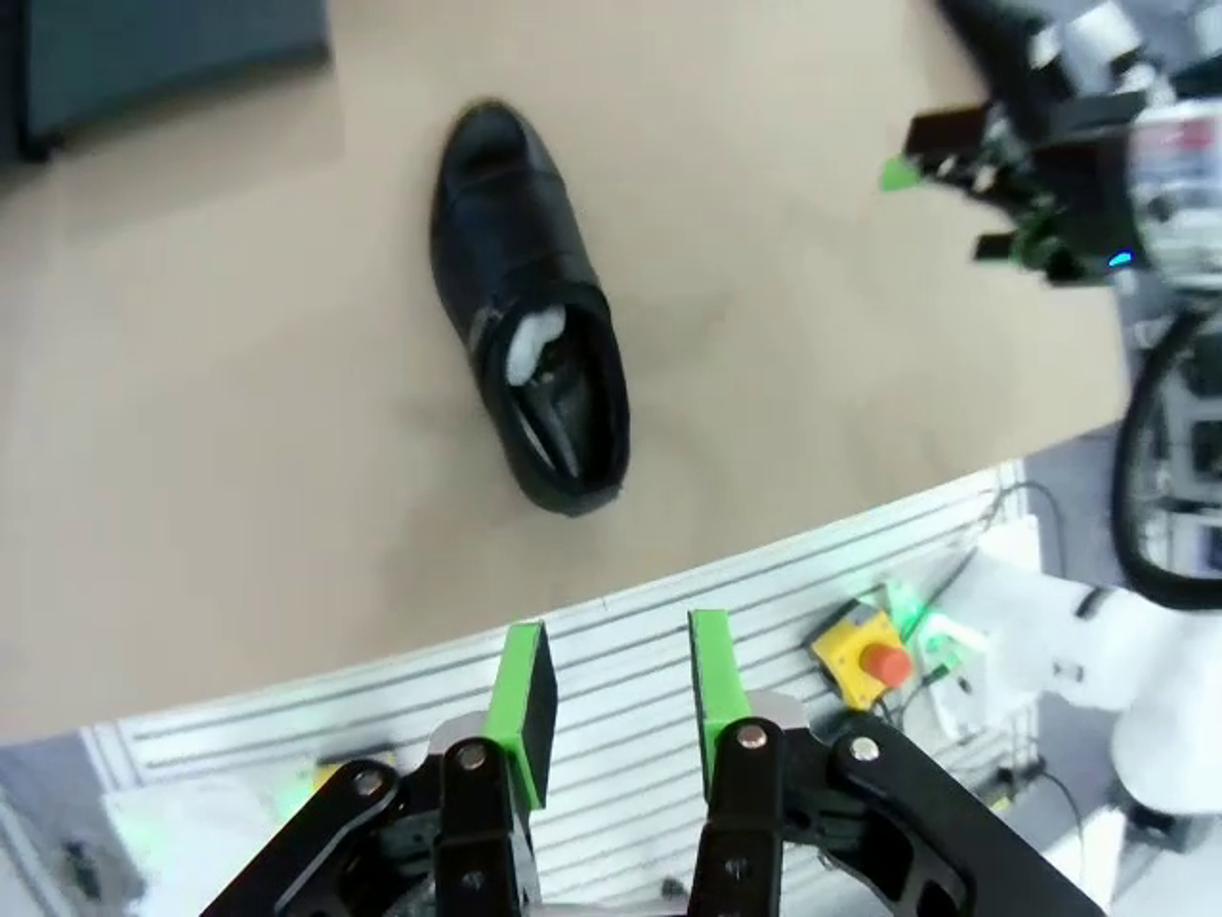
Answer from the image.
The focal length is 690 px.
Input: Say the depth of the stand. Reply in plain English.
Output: The stand lies at roughly 0.313 m from the camera.
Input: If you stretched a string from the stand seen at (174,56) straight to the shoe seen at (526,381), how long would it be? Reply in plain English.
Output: The real-world distance between the stand and the shoe is approximately 0.315 m.
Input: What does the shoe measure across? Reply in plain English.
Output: The physical width of the shoe comes out to 0.086 m.
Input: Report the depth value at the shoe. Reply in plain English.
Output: The shoe is at a depth of 0.386 m.
